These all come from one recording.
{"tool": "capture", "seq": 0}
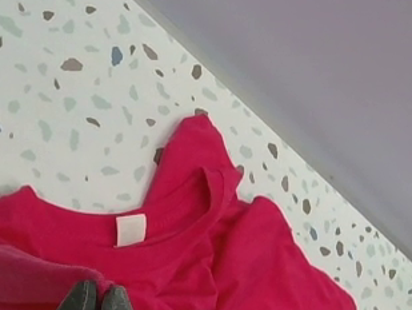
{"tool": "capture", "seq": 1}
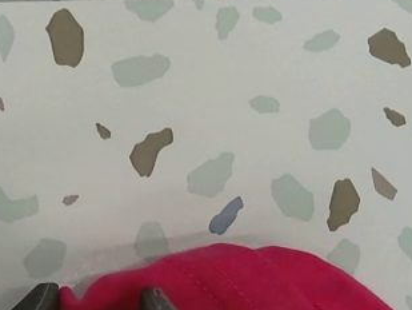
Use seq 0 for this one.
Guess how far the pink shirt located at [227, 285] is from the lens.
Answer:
Close to 47.0 centimeters.
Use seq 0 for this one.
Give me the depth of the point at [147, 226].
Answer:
44.8 centimeters from the camera.
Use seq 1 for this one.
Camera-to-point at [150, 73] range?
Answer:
Depth: 18.2 centimeters.
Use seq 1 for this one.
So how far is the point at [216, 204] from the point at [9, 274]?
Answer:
That's roughly 7.2 centimeters.
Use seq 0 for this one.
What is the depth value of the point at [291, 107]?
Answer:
Around 63.8 centimeters.
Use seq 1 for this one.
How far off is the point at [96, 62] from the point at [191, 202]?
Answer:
Straight line: 5.7 centimeters.
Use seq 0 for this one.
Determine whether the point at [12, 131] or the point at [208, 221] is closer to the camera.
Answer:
The point at [12, 131] is in front.
